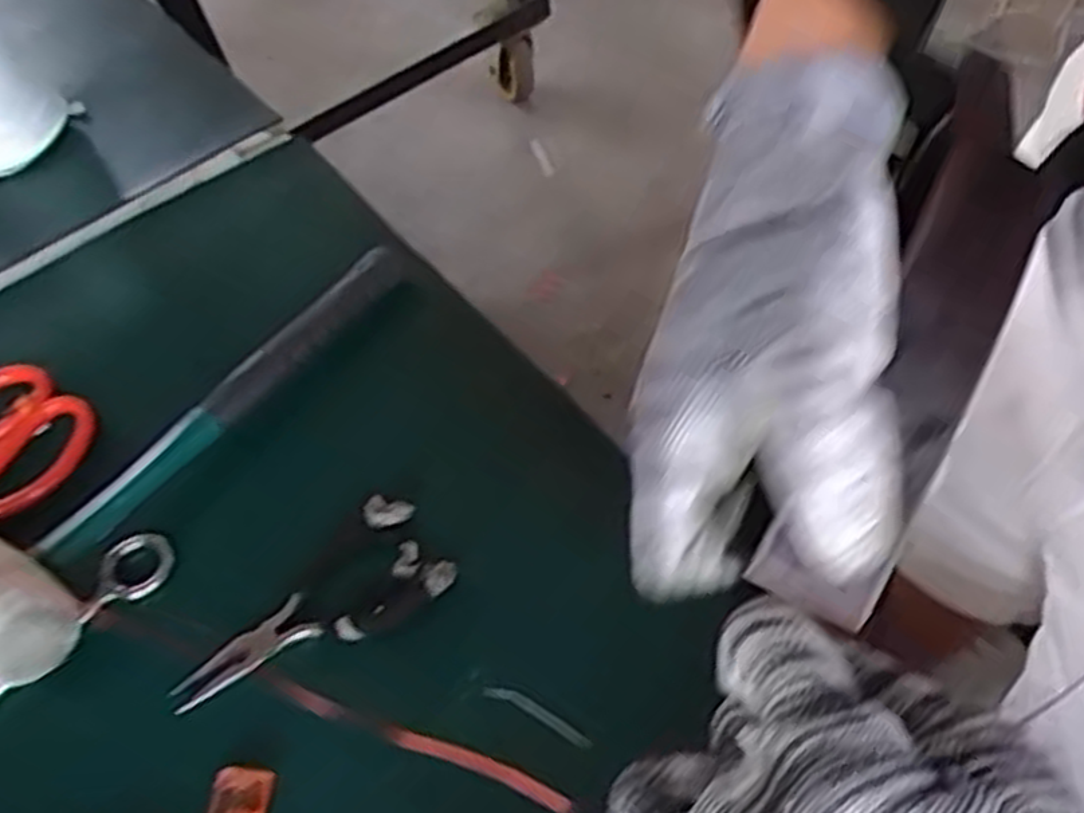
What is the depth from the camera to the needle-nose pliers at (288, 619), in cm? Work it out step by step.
Opposite edges: (185, 714), (406, 500)
Real size parallel to the image plane ≈ 13.9 cm
Size in the image = √((406 − 185)² + (714 − 500)²) = 308 px
Focal length ≈ 980 px
Distance = focal length × real size ÷ size in the image = 980 × 13.9 ÷ 308 = 44.2 cm
